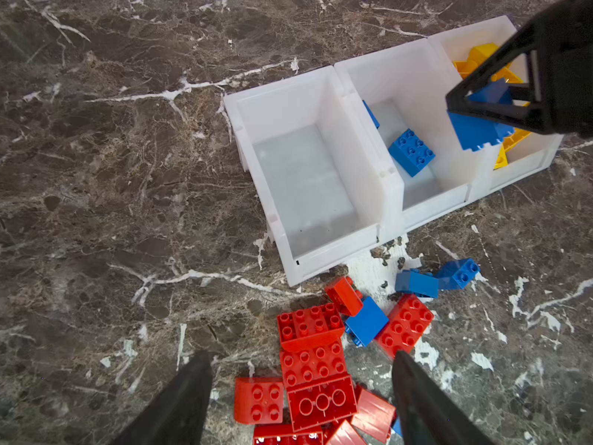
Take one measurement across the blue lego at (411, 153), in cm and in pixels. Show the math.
Actual size: about 4.7 cm
Opposite edges: (397, 138), (424, 167)
Size in the image = sqrt((424 - 397)^2 + (167 - 138)^2) = 40 px
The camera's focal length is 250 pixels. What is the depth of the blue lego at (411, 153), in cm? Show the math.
Distance from the camera = focal length * actual size / size in the image = 250 * 4.7 / 40 = 29.4 cm
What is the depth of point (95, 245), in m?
0.269
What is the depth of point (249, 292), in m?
0.273
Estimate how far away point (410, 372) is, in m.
0.081
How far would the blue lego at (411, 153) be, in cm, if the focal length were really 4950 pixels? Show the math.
Distance from the camera = focal length * actual size / size in the image = 4950 * 4.7 / 40 = 581.6 cm
